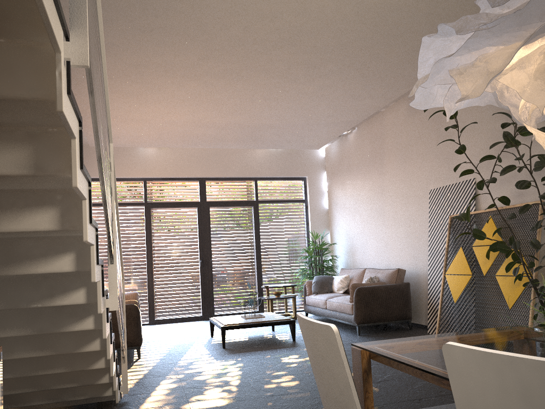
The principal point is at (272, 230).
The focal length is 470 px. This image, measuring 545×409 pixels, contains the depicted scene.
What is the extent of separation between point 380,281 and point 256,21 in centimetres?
414

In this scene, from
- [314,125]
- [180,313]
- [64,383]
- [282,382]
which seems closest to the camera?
[64,383]

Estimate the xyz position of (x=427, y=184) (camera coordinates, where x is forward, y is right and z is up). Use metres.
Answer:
(6.80, 2.24, 0.66)

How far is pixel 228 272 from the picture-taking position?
9.80m

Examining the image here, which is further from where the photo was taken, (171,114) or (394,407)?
(171,114)

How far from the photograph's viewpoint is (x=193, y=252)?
964 cm

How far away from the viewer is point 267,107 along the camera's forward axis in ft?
23.2

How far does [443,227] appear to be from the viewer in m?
6.39

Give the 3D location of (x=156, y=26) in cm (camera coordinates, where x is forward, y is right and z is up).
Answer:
(451, -111, 195)

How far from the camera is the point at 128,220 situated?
9330 millimetres

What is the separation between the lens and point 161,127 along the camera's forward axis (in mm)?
7788

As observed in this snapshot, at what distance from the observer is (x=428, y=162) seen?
6769 millimetres

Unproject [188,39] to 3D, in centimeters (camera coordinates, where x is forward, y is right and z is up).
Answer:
(480, -85, 194)

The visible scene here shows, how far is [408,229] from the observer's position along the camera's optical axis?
732 centimetres

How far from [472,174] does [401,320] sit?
7.68ft

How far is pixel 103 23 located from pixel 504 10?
388 cm

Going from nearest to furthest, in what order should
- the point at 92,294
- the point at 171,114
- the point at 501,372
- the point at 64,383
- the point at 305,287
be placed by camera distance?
the point at 501,372, the point at 92,294, the point at 64,383, the point at 171,114, the point at 305,287

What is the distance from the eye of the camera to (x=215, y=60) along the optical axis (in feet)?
17.5

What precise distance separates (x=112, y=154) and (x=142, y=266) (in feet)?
22.4

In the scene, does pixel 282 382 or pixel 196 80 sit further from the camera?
pixel 196 80

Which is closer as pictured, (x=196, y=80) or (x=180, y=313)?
(x=196, y=80)

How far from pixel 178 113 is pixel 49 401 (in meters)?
4.64

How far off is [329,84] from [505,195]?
2.61 metres
